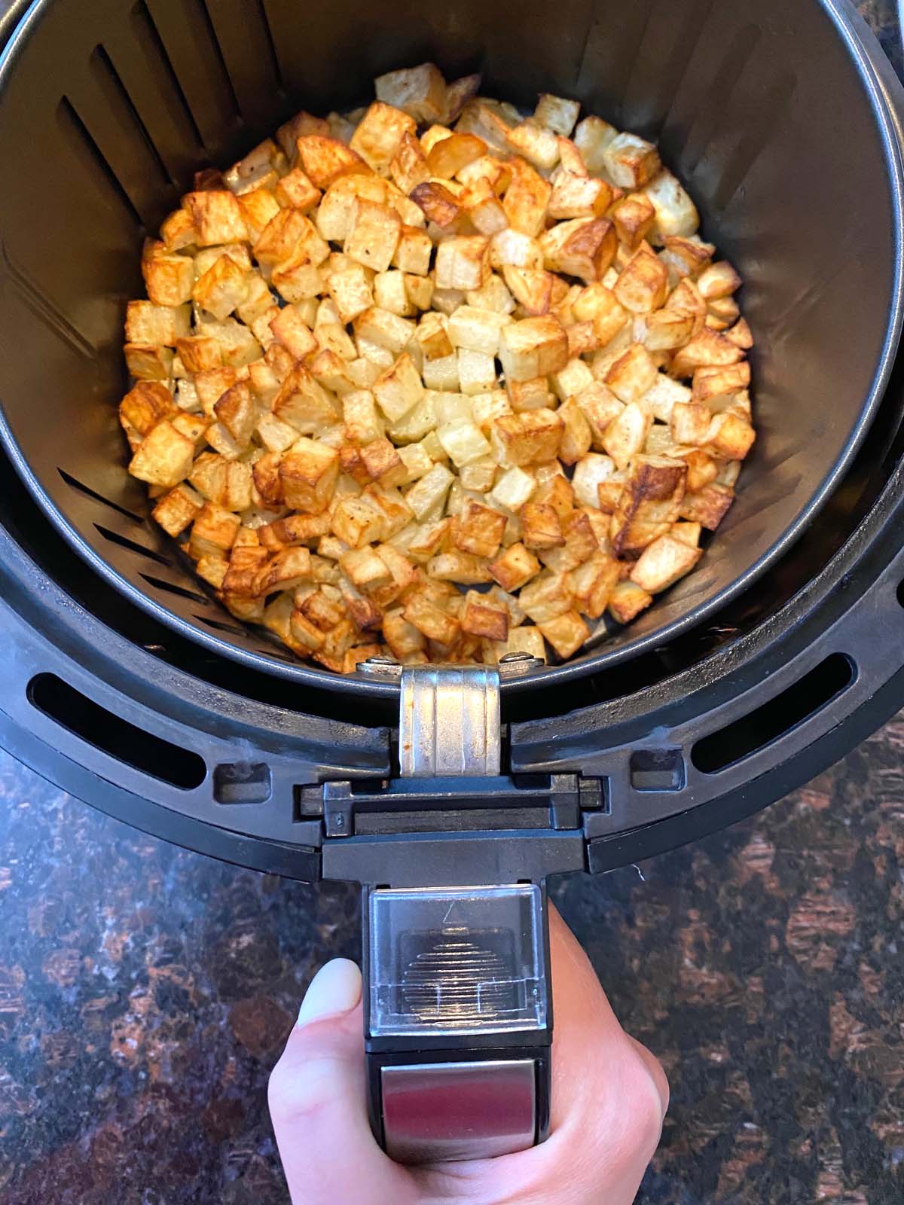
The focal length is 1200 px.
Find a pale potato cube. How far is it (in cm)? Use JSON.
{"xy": [373, 234], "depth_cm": 36.9}
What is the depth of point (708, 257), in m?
0.385
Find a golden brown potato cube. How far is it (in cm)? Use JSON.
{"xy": [580, 247], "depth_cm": 37.1}
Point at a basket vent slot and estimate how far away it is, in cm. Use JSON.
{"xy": [114, 734], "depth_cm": 28.9}
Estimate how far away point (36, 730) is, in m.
0.271
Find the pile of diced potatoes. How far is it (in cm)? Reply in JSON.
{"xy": [438, 377], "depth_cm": 37.8}
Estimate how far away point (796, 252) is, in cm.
35.5
